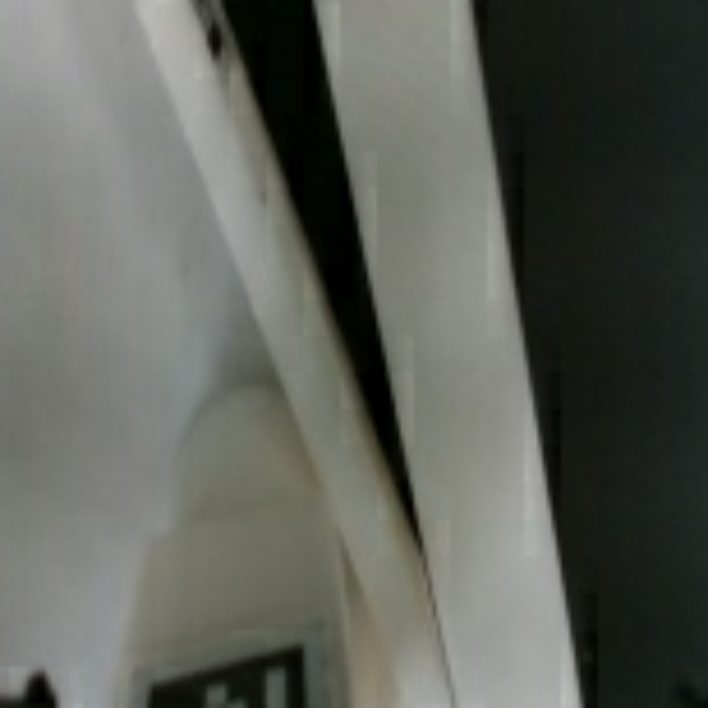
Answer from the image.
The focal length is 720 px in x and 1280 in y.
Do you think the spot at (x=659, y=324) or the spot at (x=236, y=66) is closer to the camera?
Looks like the spot at (x=236, y=66).

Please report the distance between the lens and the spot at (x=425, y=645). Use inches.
Approximately 4.9 in.

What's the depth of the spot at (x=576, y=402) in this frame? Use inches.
It's about 5.9 in away.

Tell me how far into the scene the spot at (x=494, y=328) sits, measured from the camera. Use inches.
Roughly 4.5 in.

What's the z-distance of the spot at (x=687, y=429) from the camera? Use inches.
6.1 in.

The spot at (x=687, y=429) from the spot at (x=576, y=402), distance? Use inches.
I get 0.9 in.

